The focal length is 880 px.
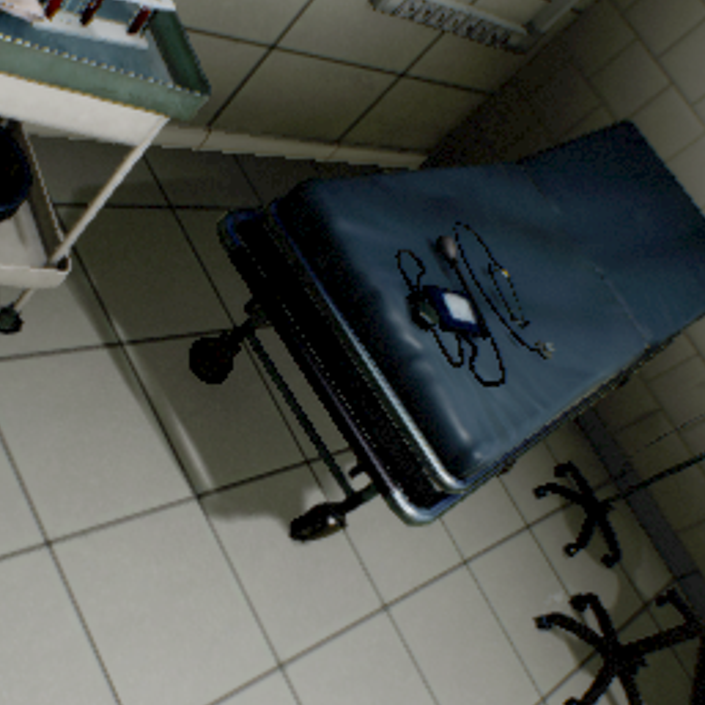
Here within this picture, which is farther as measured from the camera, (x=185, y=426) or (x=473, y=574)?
(x=473, y=574)

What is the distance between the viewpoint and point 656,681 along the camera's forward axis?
139 inches

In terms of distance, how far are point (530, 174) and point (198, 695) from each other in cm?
197

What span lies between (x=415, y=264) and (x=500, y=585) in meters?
1.48

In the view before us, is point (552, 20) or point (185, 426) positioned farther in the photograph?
point (552, 20)

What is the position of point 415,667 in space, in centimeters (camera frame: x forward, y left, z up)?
(261, -17, -94)

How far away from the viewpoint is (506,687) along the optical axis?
9.37ft

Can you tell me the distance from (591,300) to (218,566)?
54.1 inches

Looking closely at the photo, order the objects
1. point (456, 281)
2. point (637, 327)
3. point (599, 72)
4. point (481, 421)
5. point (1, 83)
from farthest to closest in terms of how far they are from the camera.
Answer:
point (599, 72)
point (637, 327)
point (456, 281)
point (481, 421)
point (1, 83)

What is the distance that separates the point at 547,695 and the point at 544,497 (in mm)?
902

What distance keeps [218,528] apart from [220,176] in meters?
1.50

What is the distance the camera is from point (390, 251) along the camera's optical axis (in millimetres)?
2078

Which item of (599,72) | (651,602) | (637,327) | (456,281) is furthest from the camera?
(599,72)

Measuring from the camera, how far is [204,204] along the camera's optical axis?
10.3 ft

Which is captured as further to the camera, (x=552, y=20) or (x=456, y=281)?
(x=552, y=20)

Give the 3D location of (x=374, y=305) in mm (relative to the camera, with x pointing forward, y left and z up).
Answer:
(1948, -33, 94)

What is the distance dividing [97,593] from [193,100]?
1128mm

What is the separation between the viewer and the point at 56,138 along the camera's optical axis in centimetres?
278

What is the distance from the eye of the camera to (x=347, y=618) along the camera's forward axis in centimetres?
252

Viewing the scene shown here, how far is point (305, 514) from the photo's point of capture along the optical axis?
2.47 meters

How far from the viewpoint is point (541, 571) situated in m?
3.38

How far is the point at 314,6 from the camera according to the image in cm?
299

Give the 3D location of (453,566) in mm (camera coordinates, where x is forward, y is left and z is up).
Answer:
(3015, -322, -734)
